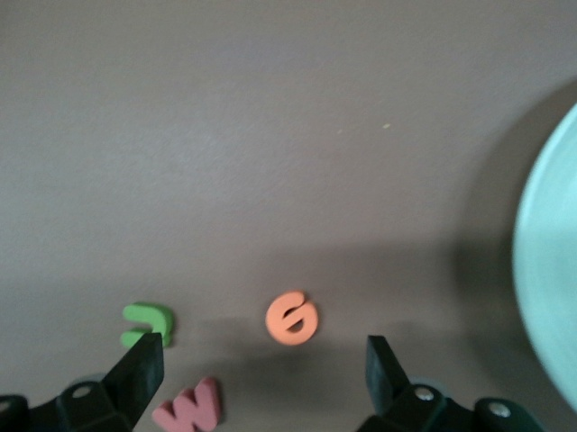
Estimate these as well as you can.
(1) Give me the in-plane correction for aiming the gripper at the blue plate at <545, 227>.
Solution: 12.9 centimeters to the right; 5.5 centimeters up.
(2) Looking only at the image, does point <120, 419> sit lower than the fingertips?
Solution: Yes.
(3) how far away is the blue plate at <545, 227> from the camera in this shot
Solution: 16.0 centimeters.
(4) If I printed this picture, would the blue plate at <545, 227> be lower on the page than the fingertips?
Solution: No.
